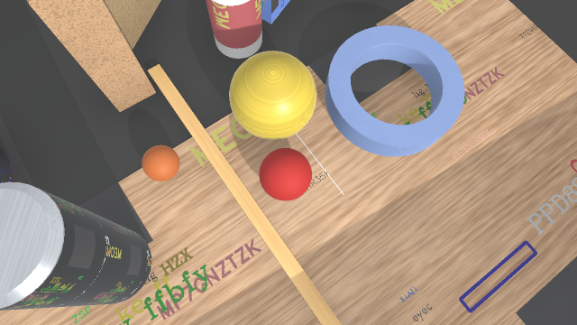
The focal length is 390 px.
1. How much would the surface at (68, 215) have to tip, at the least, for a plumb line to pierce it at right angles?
~90 deg
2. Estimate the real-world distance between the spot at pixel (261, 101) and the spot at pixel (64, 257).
~0.151 metres
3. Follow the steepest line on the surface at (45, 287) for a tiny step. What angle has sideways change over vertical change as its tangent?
~0 deg
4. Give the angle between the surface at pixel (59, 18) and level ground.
~90 deg
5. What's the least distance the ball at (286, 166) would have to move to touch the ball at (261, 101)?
~0.008 metres
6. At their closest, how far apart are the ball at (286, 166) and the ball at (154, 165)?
~0.062 metres
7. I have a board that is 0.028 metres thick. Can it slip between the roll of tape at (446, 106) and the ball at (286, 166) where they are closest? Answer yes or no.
yes
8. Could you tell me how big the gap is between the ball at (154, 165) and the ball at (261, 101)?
~0.053 metres
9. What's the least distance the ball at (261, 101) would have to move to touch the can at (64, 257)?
~0.108 metres
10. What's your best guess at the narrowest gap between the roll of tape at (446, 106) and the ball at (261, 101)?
~0.014 metres
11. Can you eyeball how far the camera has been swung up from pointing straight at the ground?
~19 deg
